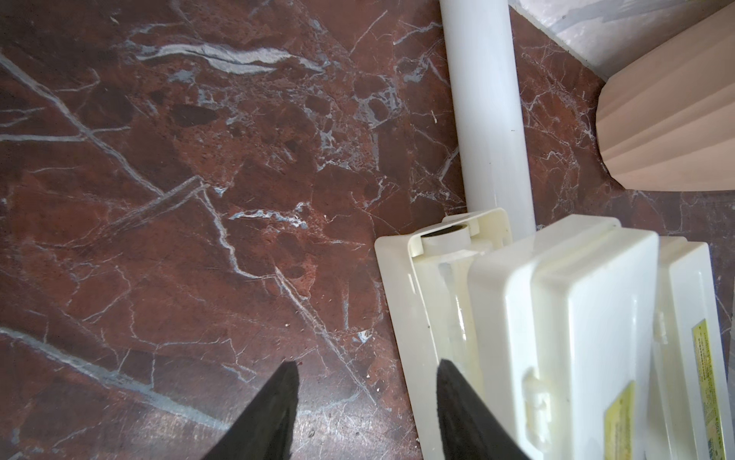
I need to know which is nearer the camera, pixel (77, 82) or pixel (352, 52).
Pixel (77, 82)
camera to pixel (124, 279) distance pls
16.5 centimetres
Please report the distance between the lens and pixel (531, 86).
30.3 centimetres
What's the z-distance of pixel (86, 332) from the camera?
15.8 centimetres
How far off is pixel (169, 412) from whoever took this picture?
17.2 centimetres
Find the real distance, not the image one, between pixel (352, 52) and pixel (124, 279).
23.3 centimetres
I want to know how far pixel (178, 324) is from the camera.
17.5 centimetres
For the log: distance between pixel (178, 324) and pixel (531, 86)?
41.0 centimetres
